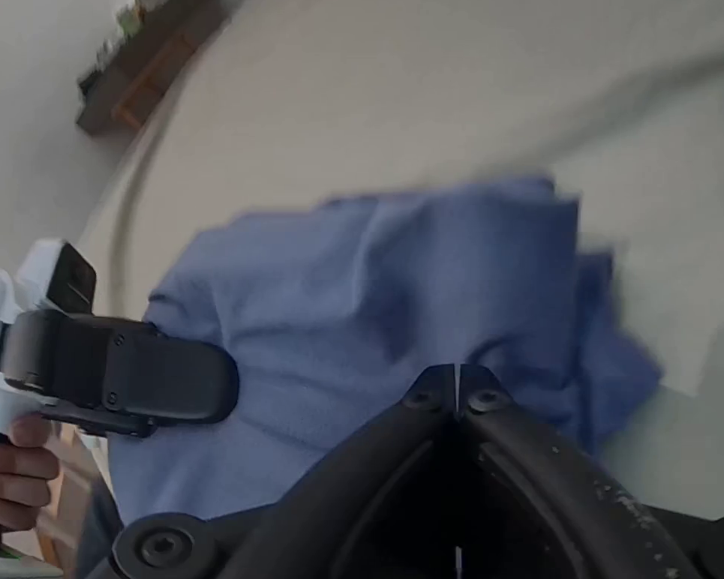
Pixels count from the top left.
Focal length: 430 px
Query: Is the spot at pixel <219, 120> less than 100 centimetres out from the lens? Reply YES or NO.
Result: YES
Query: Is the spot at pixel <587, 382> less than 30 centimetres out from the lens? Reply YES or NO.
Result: YES
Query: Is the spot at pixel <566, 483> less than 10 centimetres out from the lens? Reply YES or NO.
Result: YES
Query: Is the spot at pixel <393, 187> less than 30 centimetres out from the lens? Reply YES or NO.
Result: YES
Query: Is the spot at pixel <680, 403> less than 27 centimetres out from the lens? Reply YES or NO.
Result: YES
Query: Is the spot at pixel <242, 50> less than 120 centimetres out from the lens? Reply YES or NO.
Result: YES
